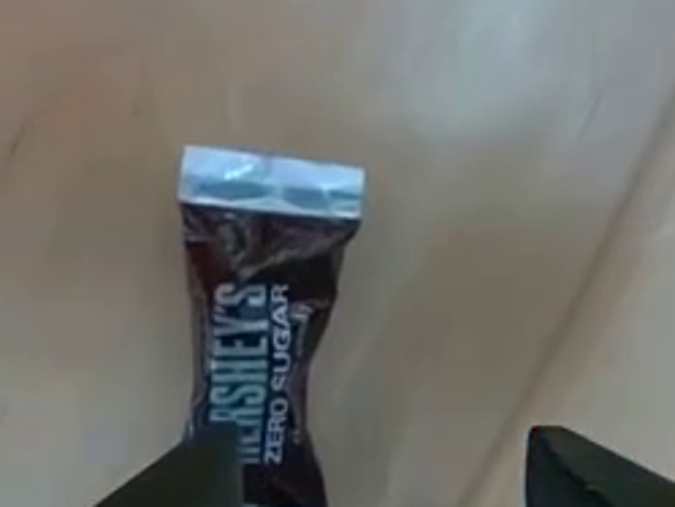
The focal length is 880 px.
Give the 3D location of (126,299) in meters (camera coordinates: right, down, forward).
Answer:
(-0.040, 0.009, 0.163)

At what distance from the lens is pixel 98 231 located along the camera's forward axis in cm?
16.1

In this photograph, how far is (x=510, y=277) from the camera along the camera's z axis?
169 millimetres

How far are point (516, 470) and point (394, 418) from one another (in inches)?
1.09

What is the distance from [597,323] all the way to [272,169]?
71mm

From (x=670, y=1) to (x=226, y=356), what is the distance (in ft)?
0.334

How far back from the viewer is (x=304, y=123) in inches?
6.32

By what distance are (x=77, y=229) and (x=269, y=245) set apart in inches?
1.50

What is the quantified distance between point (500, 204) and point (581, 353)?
3.4cm

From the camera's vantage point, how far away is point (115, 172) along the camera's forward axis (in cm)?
15.9

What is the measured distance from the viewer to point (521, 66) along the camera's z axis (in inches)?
6.39

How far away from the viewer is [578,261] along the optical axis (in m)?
0.170

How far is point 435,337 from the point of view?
0.170 metres

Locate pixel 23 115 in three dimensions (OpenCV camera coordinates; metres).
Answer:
(-0.056, -0.024, 0.156)

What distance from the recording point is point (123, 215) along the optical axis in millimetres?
161

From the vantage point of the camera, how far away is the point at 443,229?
0.166 m

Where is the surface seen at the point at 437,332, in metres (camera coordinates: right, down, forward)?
(0.019, 0.015, 0.170)
